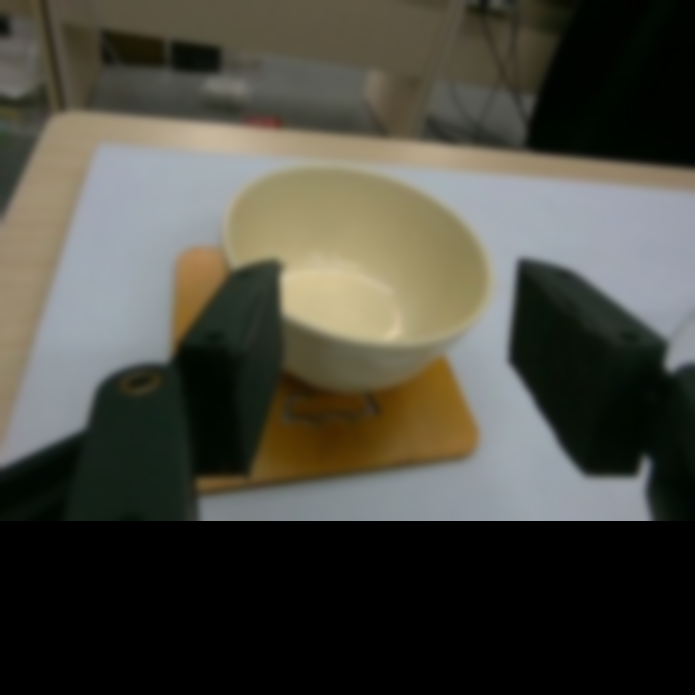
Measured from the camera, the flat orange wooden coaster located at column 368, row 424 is 21.4 cm away.
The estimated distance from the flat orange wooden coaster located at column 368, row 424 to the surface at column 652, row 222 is 38.1 cm.
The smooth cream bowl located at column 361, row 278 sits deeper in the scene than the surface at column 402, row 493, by 7.3 cm.
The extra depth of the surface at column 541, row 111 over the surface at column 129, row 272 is 138.8 cm.
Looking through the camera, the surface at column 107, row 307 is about 23.8 cm away.
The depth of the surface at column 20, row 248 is 27.9 cm.
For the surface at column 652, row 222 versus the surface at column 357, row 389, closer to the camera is the surface at column 357, row 389.
